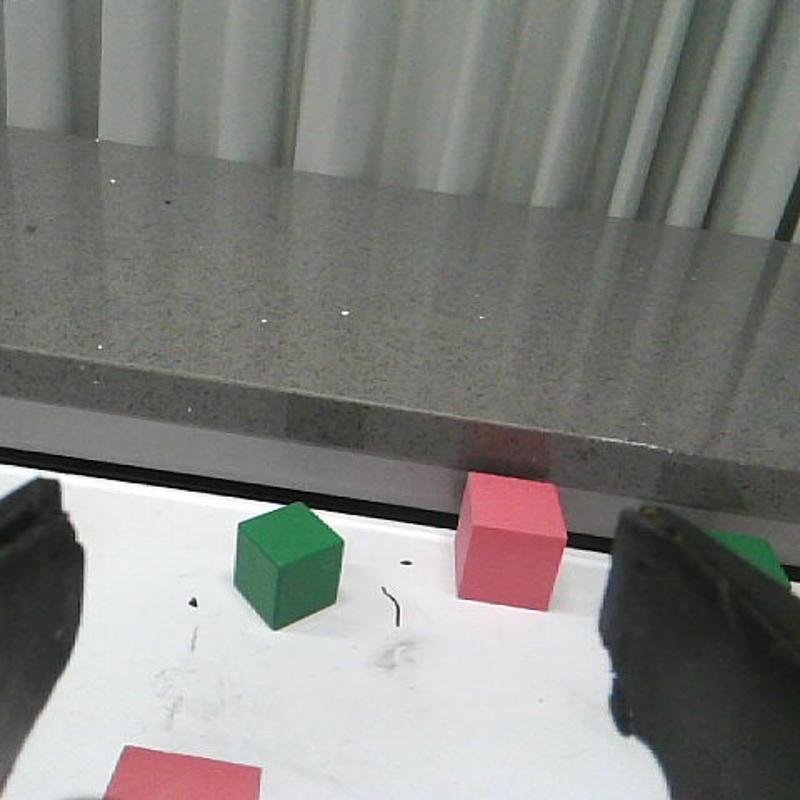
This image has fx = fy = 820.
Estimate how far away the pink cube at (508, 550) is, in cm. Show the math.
Actual span ≈ 8.3 cm
Edges: (501, 604), (519, 478)
Span in pixels = sqrt((519 - 501)^2 + (604 - 478)^2) = 127 px
Distance = focal length * actual span / span in pixels = 820 * 8.3 / 127 = 53.6 cm
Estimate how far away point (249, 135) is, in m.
1.135
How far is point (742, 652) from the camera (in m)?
0.079
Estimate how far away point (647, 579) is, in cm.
9.5
